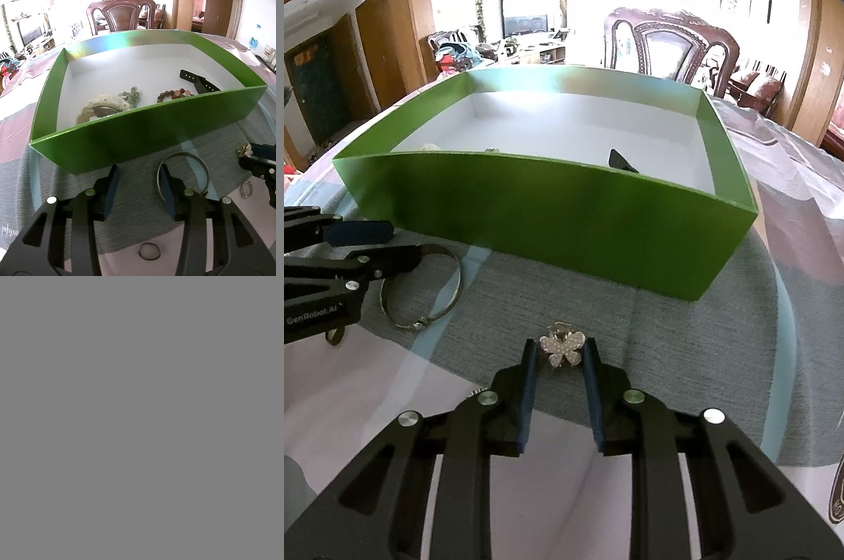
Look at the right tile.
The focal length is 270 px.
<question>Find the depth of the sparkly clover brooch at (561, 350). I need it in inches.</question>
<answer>Estimated at 4.8in.</answer>
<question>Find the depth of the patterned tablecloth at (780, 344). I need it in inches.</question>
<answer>Estimated at 4.8in.</answer>
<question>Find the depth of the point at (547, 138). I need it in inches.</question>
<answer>Estimated at 9.6in.</answer>
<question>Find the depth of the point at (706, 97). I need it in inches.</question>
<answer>Estimated at 6.6in.</answer>
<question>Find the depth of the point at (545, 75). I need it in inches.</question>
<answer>Estimated at 8.8in.</answer>
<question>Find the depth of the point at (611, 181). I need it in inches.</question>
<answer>Estimated at 3.8in.</answer>
